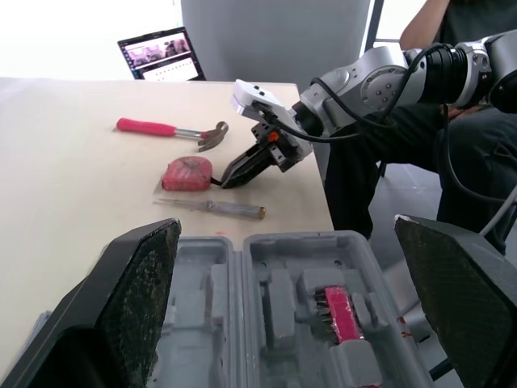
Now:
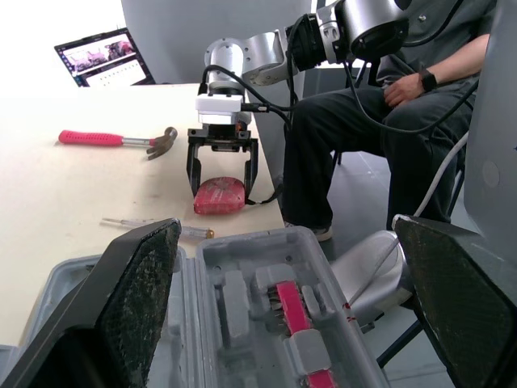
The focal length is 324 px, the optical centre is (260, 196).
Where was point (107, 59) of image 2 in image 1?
[163, 56]
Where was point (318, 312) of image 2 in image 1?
[369, 322]
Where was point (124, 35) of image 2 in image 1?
[182, 34]
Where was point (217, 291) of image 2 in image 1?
[262, 288]
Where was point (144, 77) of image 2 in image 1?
[196, 75]
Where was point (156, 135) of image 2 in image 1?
[207, 128]
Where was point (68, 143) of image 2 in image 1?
[125, 130]
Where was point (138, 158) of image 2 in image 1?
[189, 149]
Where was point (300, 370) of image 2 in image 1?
[348, 382]
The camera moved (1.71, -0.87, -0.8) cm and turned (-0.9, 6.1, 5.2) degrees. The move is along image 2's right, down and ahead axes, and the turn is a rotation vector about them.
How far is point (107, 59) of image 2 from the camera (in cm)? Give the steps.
In image 1: (163, 56)
Lens distortion: small
Corrected for the turn = (163, 56) rotated by (0.9, -6.1, -5.2) degrees = (110, 55)
Shift in y = 55 - 59 = -4 px, too small to triangulate
Estimated depth ≈ 97.6 cm
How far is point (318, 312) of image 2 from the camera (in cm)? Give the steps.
In image 1: (369, 322)
Lens distortion: small
Corrected for the turn = (369, 322) rotated by (0.9, -6.1, -5.2) degrees = (342, 304)
Shift in x = 342 - 318 = 24 px
Pixels from centre = 342 - 260 = 82 px
Depth = (focal length · move right - pixels from centre · move ahead) / shift = (324 · 1.71 - 82 · (-0.8)) / 24 = (554.04 - (-65.6)) / 24 = 619.64 / 24 = 25.8 cm
